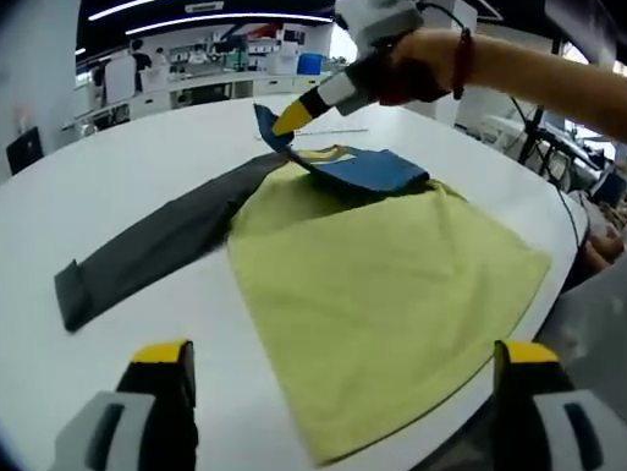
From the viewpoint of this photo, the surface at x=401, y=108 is 96.5 cm away.
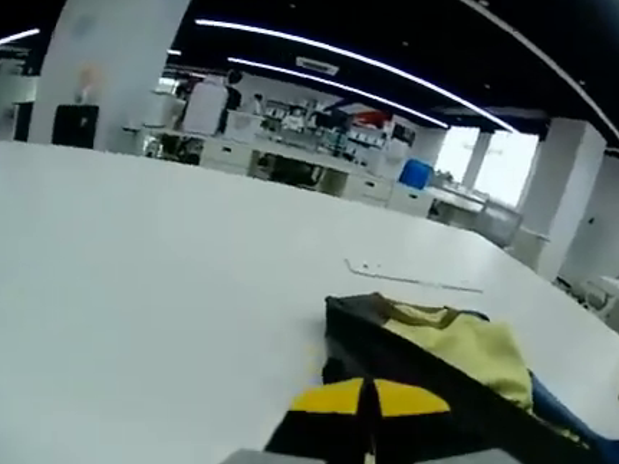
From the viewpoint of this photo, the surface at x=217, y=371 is 22.8 cm away.
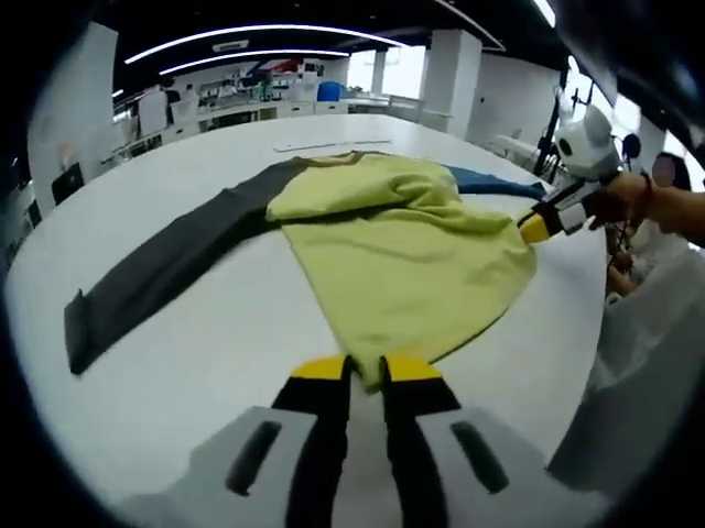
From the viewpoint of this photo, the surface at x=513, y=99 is 287.5 cm away.
